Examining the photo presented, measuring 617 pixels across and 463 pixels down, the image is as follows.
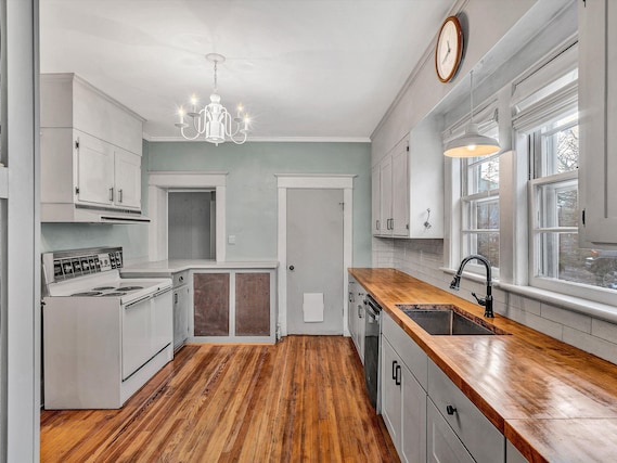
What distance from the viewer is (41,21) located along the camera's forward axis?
2.13m

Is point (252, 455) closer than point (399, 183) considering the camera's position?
Yes

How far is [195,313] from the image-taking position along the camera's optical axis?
14.2 ft

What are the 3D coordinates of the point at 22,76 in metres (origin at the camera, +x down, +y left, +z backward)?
(-0.34, 0.63, -0.79)

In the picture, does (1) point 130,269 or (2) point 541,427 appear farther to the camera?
(1) point 130,269

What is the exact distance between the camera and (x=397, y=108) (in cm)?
330

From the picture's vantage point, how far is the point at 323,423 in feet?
8.38

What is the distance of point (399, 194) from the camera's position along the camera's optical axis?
3240 millimetres

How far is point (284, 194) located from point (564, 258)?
3.45m

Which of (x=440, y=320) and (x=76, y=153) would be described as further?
(x=76, y=153)

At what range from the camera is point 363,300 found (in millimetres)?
3116

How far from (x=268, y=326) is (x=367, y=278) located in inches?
56.9

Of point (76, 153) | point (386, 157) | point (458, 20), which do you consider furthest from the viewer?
point (386, 157)

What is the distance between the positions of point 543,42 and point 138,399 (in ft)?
11.8

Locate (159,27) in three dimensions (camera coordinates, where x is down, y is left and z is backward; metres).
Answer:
(-1.24, 0.90, -2.17)

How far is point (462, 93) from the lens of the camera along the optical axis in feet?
7.60

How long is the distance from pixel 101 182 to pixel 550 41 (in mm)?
3443

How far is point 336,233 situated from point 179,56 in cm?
282

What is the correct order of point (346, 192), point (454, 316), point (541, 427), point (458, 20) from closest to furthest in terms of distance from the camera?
point (541, 427)
point (458, 20)
point (454, 316)
point (346, 192)

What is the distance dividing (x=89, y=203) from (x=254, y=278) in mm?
1925

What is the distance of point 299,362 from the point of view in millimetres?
3732

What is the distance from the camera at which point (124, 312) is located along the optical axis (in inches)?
113

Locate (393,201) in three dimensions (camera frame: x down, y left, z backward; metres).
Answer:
(-0.30, -0.83, -3.47)
